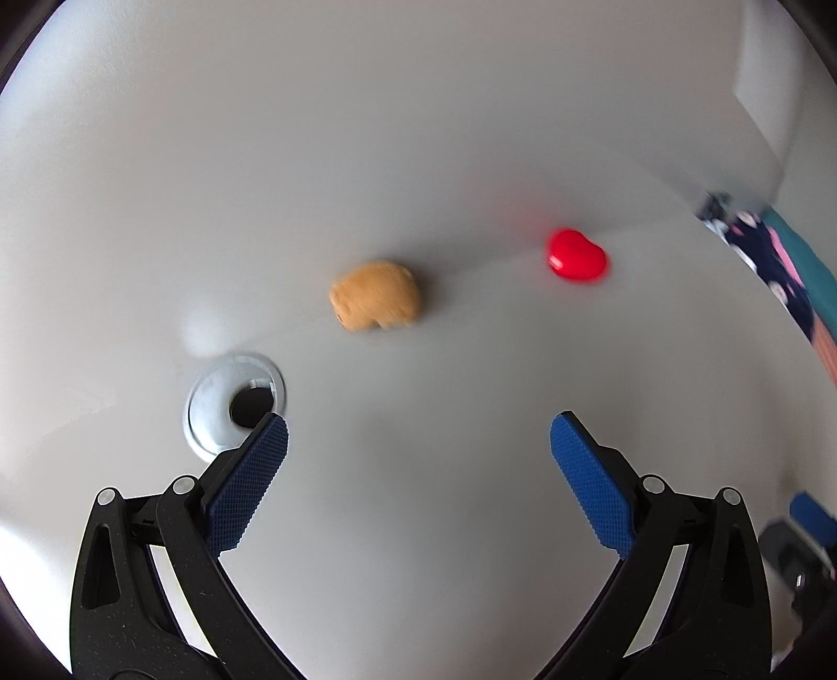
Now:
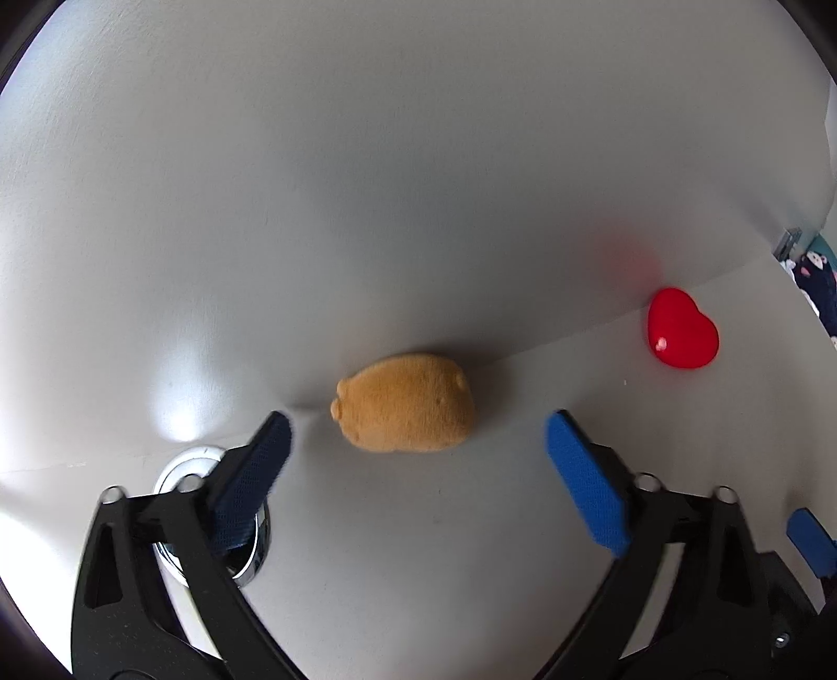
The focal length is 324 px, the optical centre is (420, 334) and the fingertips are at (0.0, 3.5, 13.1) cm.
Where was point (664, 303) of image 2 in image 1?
[561, 238]
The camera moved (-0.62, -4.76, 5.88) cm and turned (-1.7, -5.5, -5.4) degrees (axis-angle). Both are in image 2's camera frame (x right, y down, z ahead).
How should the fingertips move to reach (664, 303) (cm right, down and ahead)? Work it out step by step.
In image 1: (561, 238)
Lens distortion: too large to triangulate
Depth ≈ 13.9 cm
Right of the camera ≈ 13.3 cm
Down from the camera ≈ -1.7 cm
From the fingertips = (right, down, depth) - fingertips = (13.3, -1.7, 13.9) - (0.0, 3.5, 13.1) = (13.3, -5.2, 0.8) cm
Between the fingers? no
